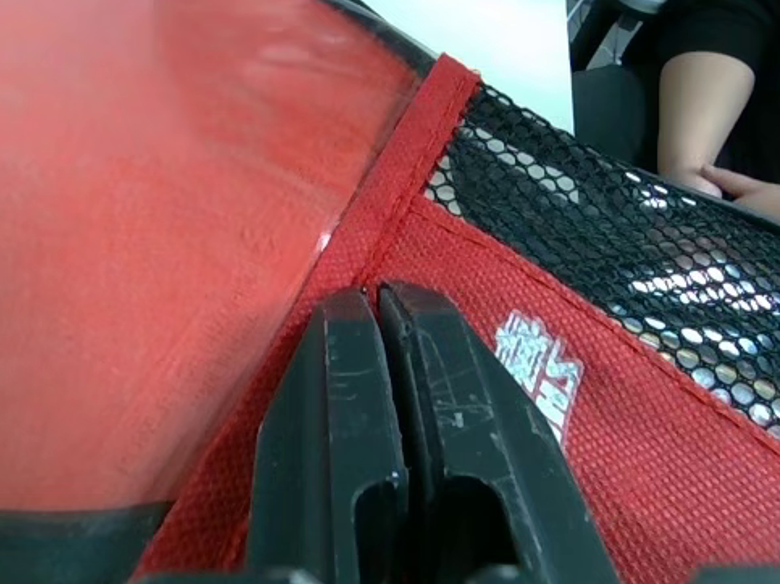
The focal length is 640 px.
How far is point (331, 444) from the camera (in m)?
0.062
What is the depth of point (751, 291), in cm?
12.5
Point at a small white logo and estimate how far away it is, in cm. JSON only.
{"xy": [538, 363], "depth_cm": 10.6}
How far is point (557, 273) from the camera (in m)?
0.119
